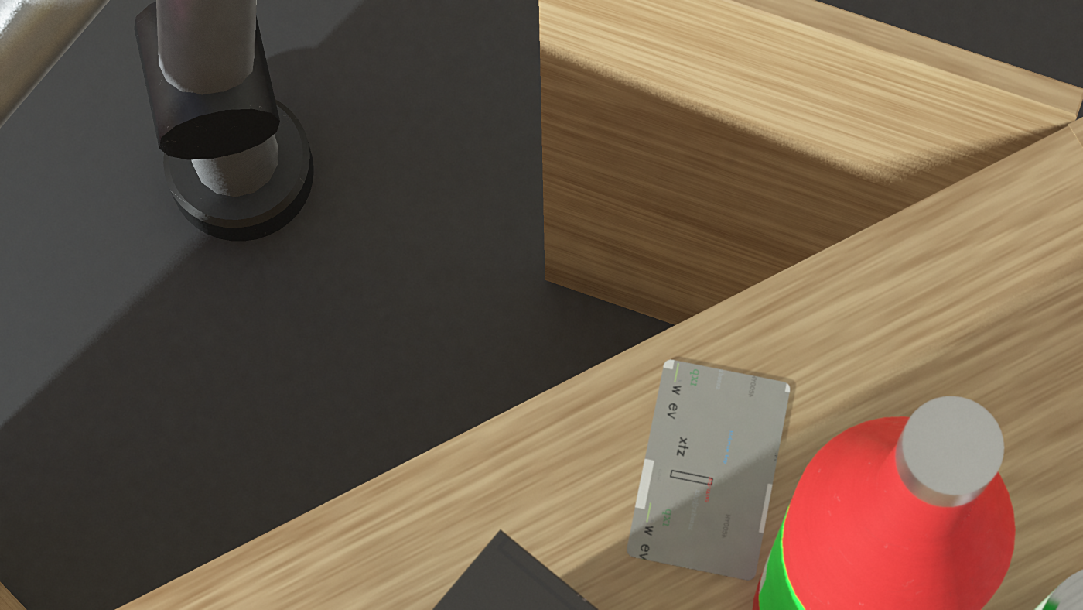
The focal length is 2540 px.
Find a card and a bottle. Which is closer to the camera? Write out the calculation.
Card: at (708, 470), depth ≈ 105.6 cm
Bottle: at (897, 517), depth ≈ 79.4 cm
Compare the depths: 79.4 < 105.6
Closer: bottle
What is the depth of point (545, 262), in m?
1.579
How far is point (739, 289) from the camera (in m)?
1.492
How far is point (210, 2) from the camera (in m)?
1.321
